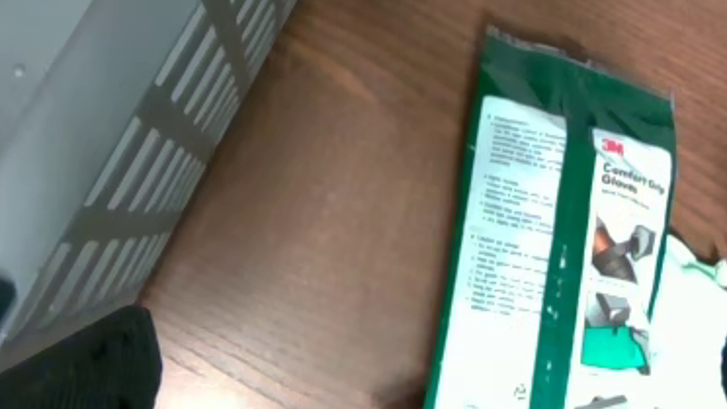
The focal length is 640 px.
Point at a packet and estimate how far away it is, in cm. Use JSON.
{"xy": [538, 404], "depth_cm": 32.6}
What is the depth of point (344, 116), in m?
0.389
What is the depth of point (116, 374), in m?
0.089
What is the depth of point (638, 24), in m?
0.434
